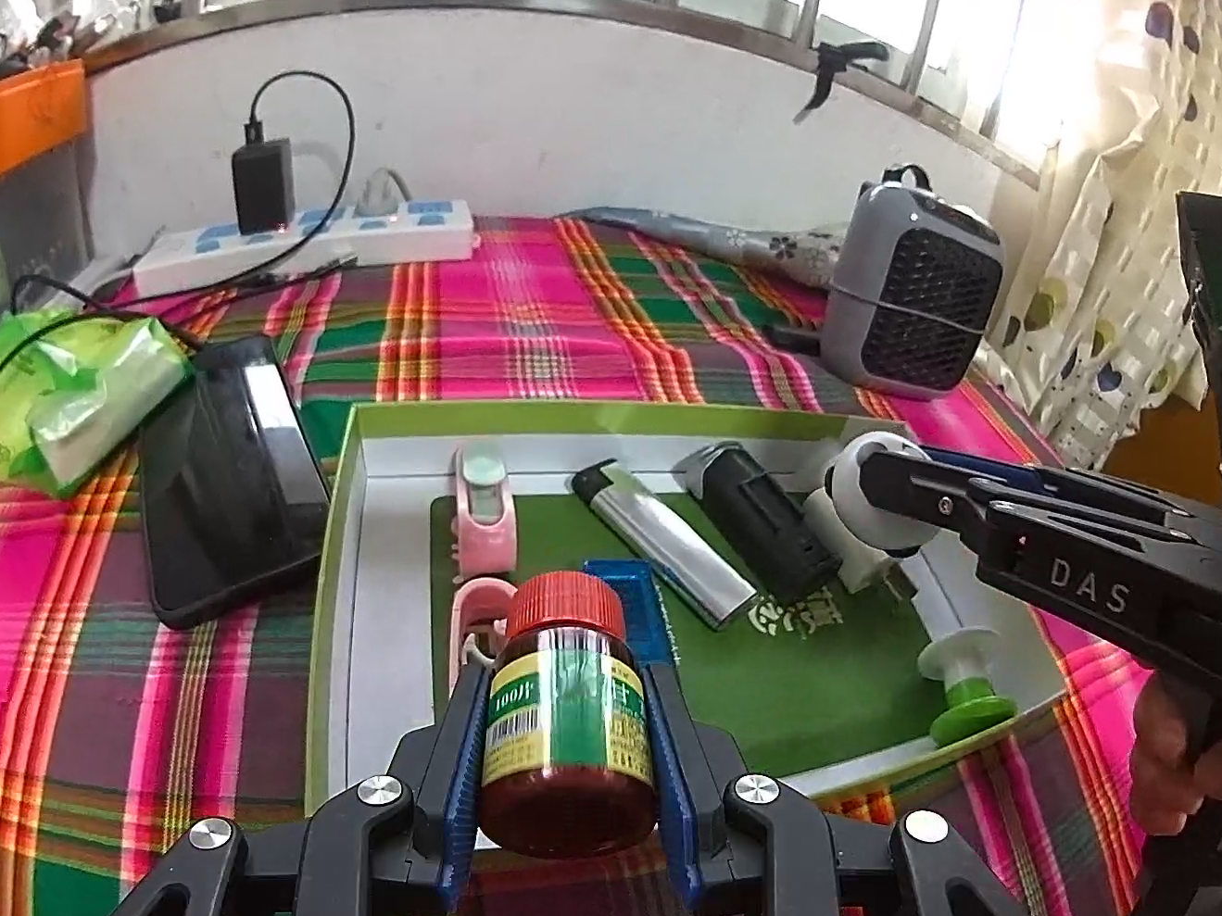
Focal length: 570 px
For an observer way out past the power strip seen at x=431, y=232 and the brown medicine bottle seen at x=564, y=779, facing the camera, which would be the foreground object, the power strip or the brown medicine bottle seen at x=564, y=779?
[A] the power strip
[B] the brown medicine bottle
[A] the power strip

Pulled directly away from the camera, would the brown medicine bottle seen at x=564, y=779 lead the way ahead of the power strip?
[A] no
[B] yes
[A] no

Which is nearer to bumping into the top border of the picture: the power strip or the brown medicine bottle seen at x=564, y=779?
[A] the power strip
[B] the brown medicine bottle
[A] the power strip

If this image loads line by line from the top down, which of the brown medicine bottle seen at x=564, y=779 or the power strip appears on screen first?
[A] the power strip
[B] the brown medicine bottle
[A] the power strip

